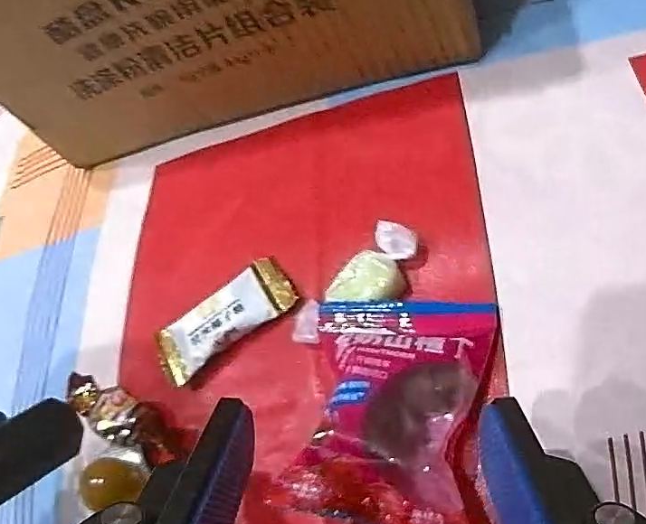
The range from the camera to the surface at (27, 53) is 217mm.
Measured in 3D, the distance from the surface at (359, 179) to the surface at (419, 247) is 42mm.
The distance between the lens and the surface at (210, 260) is 231mm.
